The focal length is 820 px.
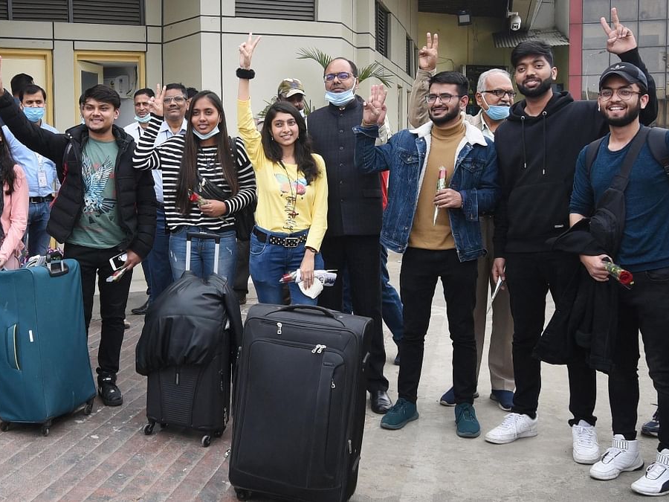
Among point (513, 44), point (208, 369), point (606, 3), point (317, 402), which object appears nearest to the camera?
point (317, 402)

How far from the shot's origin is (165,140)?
5169 mm

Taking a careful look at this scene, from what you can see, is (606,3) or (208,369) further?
(606,3)

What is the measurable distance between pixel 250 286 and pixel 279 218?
14.6 ft

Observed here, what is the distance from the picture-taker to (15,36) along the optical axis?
12054 millimetres

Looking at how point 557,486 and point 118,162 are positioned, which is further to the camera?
point 118,162

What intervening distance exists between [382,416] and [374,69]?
425 inches

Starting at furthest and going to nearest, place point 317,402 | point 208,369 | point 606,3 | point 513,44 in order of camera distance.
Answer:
point 606,3, point 513,44, point 208,369, point 317,402

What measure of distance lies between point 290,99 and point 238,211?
1969 mm

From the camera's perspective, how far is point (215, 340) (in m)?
4.51

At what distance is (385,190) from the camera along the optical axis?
6.25m

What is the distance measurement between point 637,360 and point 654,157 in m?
1.05

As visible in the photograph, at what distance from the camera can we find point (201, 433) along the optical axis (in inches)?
184

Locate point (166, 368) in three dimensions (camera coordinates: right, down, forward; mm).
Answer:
(-936, 656, 4605)

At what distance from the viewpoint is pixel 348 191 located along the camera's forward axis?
5.18m

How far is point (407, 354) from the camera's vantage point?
4930 millimetres

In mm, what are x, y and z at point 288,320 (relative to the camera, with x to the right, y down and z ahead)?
(-214, 322, 3791)

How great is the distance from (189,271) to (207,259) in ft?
0.61

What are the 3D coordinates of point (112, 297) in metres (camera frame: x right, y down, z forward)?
(-1.41, 0.30, 5.24)

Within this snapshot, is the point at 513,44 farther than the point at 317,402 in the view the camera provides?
Yes

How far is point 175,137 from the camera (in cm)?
514

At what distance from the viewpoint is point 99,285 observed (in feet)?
17.4

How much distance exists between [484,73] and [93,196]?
108 inches
